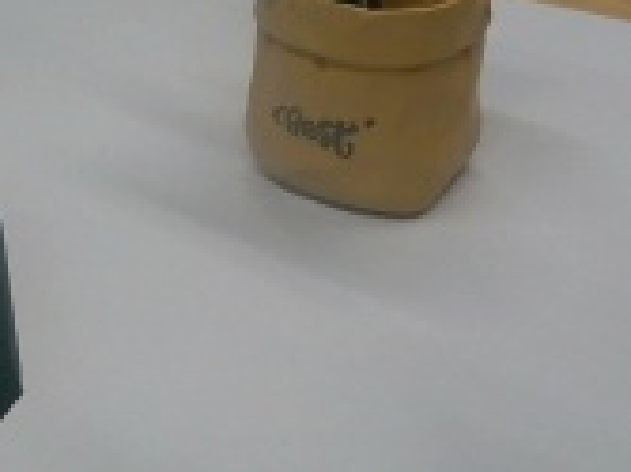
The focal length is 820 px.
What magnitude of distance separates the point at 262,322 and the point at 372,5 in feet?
0.38

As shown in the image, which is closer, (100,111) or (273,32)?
(273,32)

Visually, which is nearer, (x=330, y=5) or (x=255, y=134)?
(x=330, y=5)

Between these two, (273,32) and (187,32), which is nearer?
(273,32)

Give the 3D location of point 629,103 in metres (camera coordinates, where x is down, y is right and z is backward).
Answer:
(-0.057, 0.135, -0.346)

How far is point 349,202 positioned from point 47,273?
0.333 ft

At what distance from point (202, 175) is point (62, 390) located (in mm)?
109

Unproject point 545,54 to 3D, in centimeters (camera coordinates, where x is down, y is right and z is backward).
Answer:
(-8.7, 11.1, -38.7)

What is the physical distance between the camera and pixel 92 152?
1.070 feet

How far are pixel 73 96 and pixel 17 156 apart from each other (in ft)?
0.17

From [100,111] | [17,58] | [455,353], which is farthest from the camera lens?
[17,58]

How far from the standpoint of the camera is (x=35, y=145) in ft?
1.09

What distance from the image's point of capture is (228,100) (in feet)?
1.18

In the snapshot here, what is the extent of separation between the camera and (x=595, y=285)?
9.98 inches

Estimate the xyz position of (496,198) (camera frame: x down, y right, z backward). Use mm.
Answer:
(-14, 65, -292)

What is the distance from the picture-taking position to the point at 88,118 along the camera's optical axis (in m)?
0.35

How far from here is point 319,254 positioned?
0.884 feet

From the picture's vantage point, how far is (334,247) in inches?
10.74

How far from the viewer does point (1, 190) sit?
306 mm

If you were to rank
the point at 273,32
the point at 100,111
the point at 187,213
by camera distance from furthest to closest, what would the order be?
the point at 100,111, the point at 187,213, the point at 273,32

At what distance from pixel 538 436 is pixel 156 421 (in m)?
0.10

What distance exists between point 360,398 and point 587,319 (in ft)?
0.24

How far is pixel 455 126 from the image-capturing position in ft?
0.89
